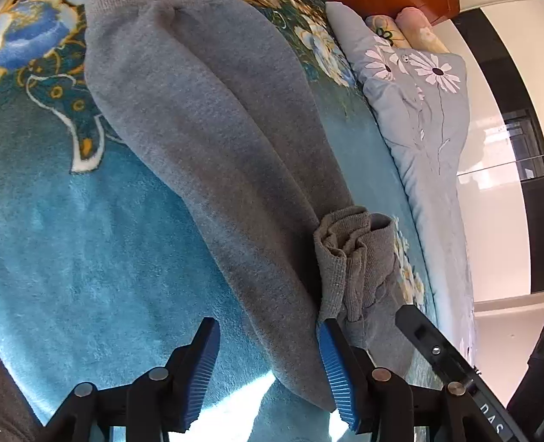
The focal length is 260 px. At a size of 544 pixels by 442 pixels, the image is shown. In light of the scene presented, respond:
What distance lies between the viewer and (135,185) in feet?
0.456

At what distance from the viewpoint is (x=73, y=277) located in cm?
10.3

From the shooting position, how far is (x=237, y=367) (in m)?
0.157

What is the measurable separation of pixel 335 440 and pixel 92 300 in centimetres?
27.3

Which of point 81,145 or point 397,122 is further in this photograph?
point 397,122

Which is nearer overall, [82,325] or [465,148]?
[82,325]

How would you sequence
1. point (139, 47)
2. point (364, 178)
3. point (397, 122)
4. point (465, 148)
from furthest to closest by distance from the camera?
point (465, 148), point (397, 122), point (364, 178), point (139, 47)

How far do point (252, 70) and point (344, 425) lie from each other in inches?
14.17

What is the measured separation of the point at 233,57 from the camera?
17.4cm

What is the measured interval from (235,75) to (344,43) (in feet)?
1.647

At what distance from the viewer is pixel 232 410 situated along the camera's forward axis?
0.144 metres

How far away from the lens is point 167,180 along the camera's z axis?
132mm

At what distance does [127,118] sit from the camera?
12.2 cm

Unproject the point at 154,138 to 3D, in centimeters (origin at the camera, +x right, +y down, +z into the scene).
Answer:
(-6.3, -4.7, 12.8)

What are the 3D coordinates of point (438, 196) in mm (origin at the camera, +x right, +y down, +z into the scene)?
(510, -89, 689)

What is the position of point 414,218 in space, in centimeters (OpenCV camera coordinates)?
(33.1, -1.5, 54.9)

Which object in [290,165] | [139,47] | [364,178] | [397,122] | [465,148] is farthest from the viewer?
[465,148]

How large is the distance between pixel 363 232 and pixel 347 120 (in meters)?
0.275

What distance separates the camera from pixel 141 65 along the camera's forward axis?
0.392 feet

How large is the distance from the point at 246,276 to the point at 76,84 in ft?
0.562

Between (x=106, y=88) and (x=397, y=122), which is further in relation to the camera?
(x=397, y=122)

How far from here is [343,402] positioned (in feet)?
0.224

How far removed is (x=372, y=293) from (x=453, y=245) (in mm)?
779
